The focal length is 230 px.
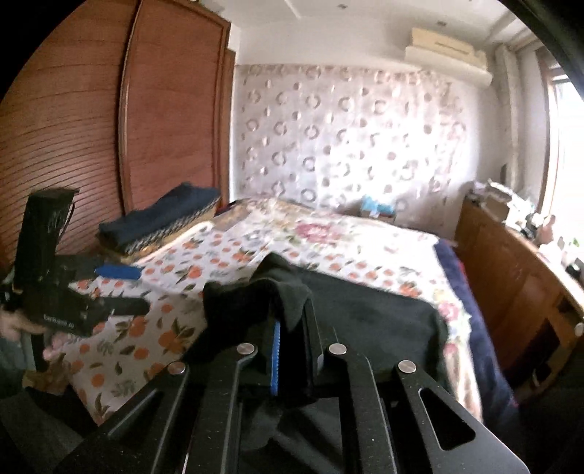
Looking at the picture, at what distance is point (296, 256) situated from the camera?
36.66 inches

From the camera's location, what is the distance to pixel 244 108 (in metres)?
1.819

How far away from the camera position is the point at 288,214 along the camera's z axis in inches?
52.20

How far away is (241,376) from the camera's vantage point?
2.62 inches

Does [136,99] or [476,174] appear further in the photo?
[476,174]

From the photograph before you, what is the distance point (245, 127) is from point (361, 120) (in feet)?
3.504

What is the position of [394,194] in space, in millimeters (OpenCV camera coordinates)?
(854, -462, 1761)

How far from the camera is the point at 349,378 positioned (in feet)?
0.204

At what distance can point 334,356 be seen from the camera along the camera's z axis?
7.4 centimetres

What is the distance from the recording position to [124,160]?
66.4 cm

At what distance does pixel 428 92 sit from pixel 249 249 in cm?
190.9

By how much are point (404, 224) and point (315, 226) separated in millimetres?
1041

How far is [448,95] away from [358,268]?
1702 mm

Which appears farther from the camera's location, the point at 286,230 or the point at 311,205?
the point at 311,205

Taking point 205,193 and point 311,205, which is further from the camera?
point 311,205

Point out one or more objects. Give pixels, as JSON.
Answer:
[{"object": "wooden wardrobe", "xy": [110, 128]}, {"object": "garment", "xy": [281, 288]}]

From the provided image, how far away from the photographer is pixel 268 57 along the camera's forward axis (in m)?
1.525

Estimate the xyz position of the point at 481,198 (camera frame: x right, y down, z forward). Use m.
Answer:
(1.450, -0.387, 1.287)
